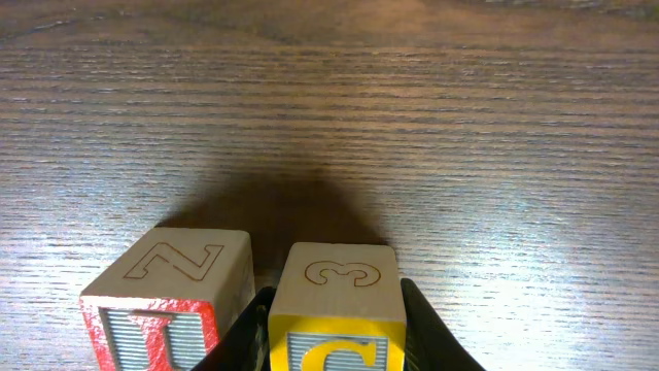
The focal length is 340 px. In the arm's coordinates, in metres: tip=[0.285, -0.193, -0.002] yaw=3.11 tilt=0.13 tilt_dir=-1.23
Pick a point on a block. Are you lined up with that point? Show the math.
Block: pixel (337, 310)
Going straight down, the gripper lands at: (325, 304)
Offset right in the picture ≈ 0.003 m
Offset up in the picture ≈ 0.014 m
Picture right, in the arm's axes = (cos(yaw), sin(yaw)) = (cos(3.11), sin(3.11)) = (-1.000, 0.032)
Picture up, in the arm's axes = (-sin(yaw), cos(yaw)) = (-0.032, -1.000)
Move = offset right × picture right + offset up × picture up = 0.003 × (-1.000, 0.032) + 0.014 × (-0.032, -1.000) = (-0.003, -0.014) m
Target = tip + move = (0.285, -0.193) + (-0.003, -0.014) = (0.282, -0.207) m
Distance to move = √((-0.003)² + (-0.014)²) = 0.014 m
Lined up (within 0.02 m)? 0.014 < 0.02, so yes
